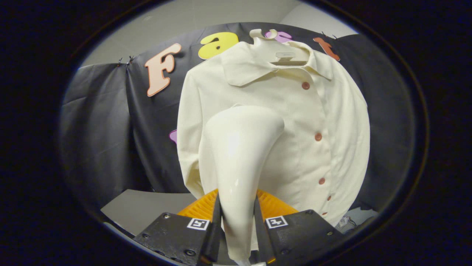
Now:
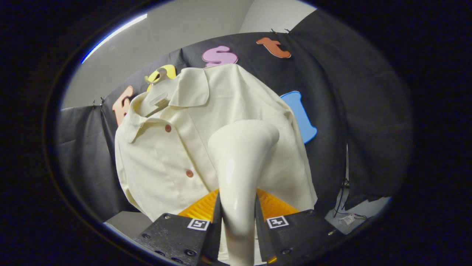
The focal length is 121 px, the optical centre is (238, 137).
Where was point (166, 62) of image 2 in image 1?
[223, 30]
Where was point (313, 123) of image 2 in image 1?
hidden
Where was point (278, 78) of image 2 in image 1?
hidden
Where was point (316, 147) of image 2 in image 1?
hidden
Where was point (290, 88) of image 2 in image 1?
hidden
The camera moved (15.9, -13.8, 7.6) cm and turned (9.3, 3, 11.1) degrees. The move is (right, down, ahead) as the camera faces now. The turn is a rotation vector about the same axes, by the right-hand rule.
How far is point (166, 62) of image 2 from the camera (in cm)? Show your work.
Match in image 1: (223, 30)
Lens distortion: too large to triangulate
Depth by eye ≈ 48.9 cm
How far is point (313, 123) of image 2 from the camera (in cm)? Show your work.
Match in image 1: hidden, so can't triangulate
Depth by eye ≈ 54.6 cm
